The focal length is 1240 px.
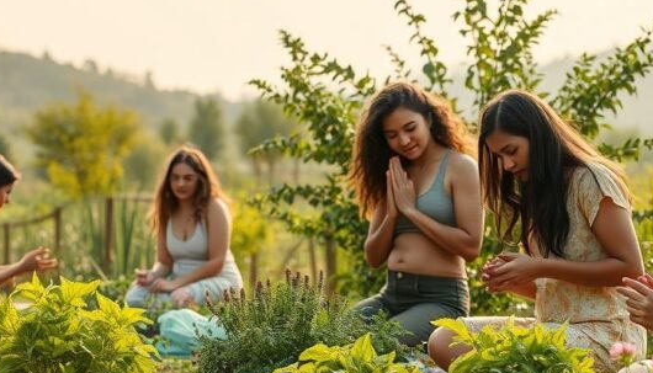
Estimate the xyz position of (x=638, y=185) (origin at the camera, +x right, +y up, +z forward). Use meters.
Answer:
(2.80, 0.01, 11.47)

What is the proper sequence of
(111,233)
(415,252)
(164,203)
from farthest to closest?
(111,233), (164,203), (415,252)

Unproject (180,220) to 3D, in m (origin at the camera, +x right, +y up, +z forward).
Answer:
(-0.98, -0.23, 8.32)

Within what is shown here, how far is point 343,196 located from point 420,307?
7.09ft

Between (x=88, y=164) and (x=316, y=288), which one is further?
(x=88, y=164)

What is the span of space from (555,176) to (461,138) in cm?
143

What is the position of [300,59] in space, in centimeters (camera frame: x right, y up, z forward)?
(-18, 83, 819)

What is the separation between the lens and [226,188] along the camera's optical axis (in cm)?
3240

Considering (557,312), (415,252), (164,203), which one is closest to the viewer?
(557,312)

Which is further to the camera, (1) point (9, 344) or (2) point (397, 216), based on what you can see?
(2) point (397, 216)

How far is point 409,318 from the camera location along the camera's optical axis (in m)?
6.30

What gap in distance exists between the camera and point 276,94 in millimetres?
8201

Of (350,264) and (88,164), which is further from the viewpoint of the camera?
(88,164)

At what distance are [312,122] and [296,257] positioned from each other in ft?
28.7

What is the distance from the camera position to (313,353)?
14.9ft

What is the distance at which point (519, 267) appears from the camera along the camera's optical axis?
5.09 m

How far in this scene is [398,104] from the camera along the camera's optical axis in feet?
20.8

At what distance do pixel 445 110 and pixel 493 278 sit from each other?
5.03ft

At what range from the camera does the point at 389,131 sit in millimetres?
6364

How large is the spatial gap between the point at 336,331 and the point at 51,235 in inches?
363

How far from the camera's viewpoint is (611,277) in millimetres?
5132

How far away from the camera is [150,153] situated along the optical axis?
49212mm

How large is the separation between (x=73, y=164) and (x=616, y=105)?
17.2 meters
